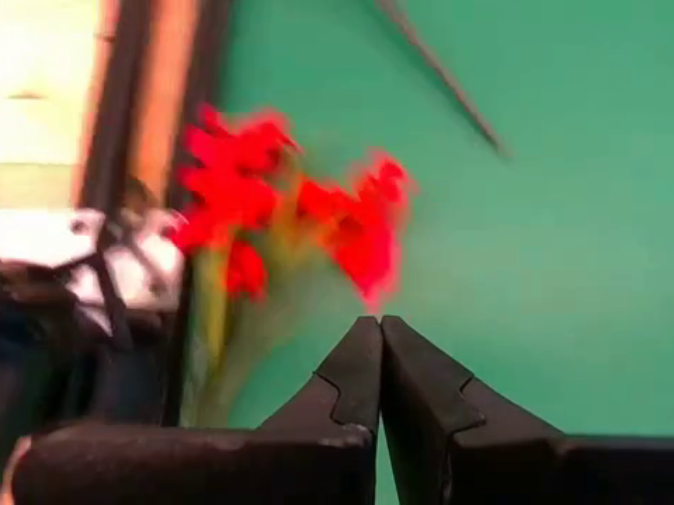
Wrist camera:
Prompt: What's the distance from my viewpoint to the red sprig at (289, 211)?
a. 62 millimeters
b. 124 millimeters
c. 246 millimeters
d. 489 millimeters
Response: c

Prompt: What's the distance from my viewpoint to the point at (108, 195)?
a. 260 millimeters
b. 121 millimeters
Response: a

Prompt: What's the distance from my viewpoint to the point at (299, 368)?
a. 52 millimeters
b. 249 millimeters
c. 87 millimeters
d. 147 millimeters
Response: b

